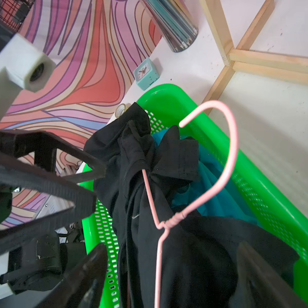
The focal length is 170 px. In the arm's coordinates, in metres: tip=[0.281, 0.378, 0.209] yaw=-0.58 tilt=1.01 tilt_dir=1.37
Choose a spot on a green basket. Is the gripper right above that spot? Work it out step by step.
Green basket: at (295, 221)
Going straight down, the gripper lands at: (229, 249)
Error right in the image ≈ 0.061 m
Error up in the image ≈ 0.022 m
Image right, in the arm's axes = (cos(yaw), sin(yaw)) = (cos(-0.58), sin(-0.58)) = (0.836, -0.548)
Image up, in the arm's axes = (-sin(yaw), cos(yaw)) = (0.548, 0.836)
Move = error right × image right + error up × image up = 0.061 × (0.836, -0.548) + 0.022 × (0.548, 0.836) = (0.063, -0.015) m
Target = tip + move = (0.281, 0.378) + (0.063, -0.015) = (0.344, 0.363) m
Distance to move = √(0.063² + (-0.015)²) = 0.065 m
Lined up (within 0.02 m)? 0.065 ≥ 0.02, so no
